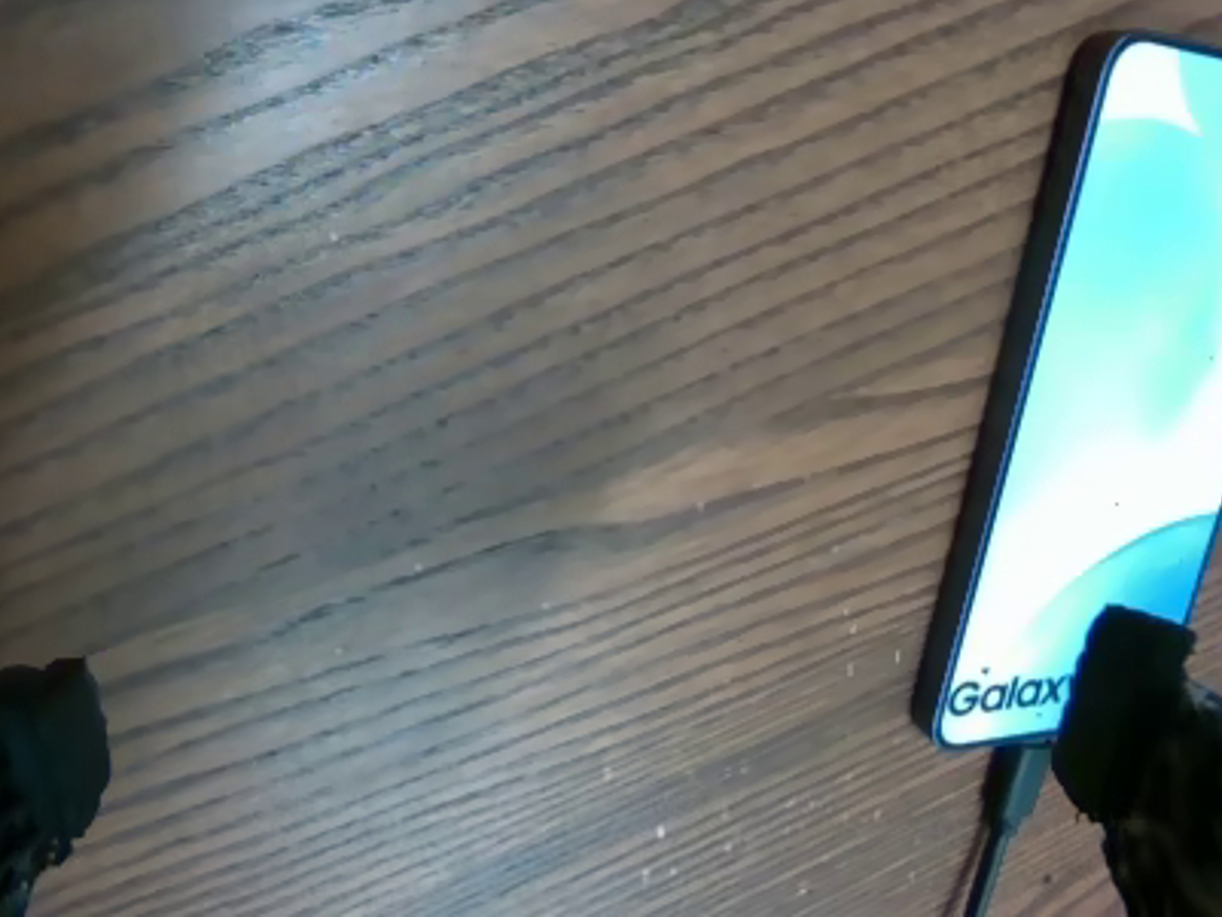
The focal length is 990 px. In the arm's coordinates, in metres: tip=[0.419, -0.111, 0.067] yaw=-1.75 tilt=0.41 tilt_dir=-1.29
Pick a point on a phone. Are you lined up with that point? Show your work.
Phone: pixel (1199, 129)
Spot straight below the gripper: (376, 461)
Error right in the picture ≈ 0.166 m
Error up in the picture ≈ 0.052 m
Picture right, in the arm's axes = (cos(yaw), sin(yaw)) = (cos(-1.75), sin(-1.75)) = (-0.178, -0.984)
Picture up, in the arm's axes = (-sin(yaw), cos(yaw)) = (0.984, -0.178)
Move = error right · picture right + error up · picture up = 0.166 · (-0.178, -0.984) + 0.052 · (0.984, -0.178) = (0.022, -0.173) m
Target = tip + move = (0.419, -0.111) + (0.022, -0.173) = (0.441, -0.284) m
Distance to move = √(0.022² + (-0.173)²) = 0.174 m
Lined up (within 0.02 m)? 0.174 ≥ 0.02, so no
